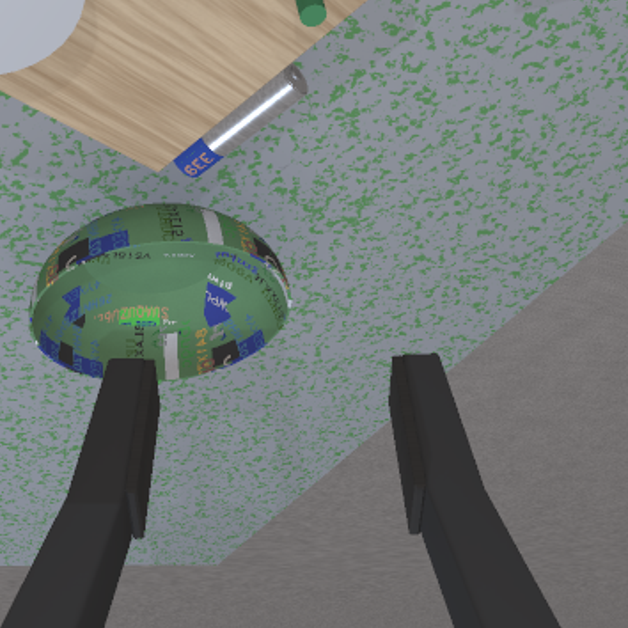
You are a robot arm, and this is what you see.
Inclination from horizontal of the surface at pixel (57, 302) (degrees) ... 53
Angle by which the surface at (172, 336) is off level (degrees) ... 57
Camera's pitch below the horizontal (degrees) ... 31
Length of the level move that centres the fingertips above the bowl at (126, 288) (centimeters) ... 16
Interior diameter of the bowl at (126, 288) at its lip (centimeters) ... 9
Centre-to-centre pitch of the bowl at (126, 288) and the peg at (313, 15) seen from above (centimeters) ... 17
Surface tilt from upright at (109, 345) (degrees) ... 24
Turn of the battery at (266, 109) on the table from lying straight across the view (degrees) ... 40
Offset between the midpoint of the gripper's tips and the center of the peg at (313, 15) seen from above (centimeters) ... 2
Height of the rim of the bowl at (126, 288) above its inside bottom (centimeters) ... 3
